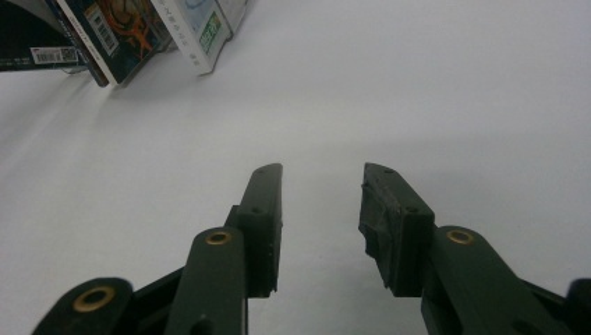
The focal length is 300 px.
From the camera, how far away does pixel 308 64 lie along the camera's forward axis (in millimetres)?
225

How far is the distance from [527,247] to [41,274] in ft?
0.841

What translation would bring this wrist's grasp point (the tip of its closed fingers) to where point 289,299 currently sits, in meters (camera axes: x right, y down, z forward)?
(-0.011, 0.051, 0.019)

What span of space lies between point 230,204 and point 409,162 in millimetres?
98

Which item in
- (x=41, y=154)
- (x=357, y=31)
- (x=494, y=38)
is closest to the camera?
(x=494, y=38)

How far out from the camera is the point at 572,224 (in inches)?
4.55

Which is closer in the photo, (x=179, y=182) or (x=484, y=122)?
(x=484, y=122)

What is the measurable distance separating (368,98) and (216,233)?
0.144m

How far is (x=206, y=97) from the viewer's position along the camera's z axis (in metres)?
0.241

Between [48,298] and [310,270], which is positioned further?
[48,298]

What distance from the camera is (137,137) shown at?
0.783ft

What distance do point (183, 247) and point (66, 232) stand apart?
97mm

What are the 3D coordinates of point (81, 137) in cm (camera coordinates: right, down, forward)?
(-18.9, -2.7, 26.6)

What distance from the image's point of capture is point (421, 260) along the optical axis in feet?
0.240

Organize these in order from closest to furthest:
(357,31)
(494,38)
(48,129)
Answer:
(494,38), (357,31), (48,129)

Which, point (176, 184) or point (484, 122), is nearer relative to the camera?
point (484, 122)

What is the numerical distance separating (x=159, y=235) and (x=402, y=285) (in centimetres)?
14.4

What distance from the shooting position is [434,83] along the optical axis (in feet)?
0.582

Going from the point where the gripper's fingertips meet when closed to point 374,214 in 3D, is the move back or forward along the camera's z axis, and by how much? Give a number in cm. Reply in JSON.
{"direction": "back", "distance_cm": 2.2}

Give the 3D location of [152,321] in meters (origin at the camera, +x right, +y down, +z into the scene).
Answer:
(-0.029, 0.031, 0.061)

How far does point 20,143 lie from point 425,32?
0.377 metres

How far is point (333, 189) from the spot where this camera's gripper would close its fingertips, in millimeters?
46

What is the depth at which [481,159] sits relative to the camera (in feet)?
0.464

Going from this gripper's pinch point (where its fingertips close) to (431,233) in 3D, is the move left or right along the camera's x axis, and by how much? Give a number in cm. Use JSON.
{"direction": "right", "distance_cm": 2.3}

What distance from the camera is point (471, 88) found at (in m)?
0.167

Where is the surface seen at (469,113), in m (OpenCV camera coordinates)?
(0.091, -0.028, 0.158)

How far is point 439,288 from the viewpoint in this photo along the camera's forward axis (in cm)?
6.6
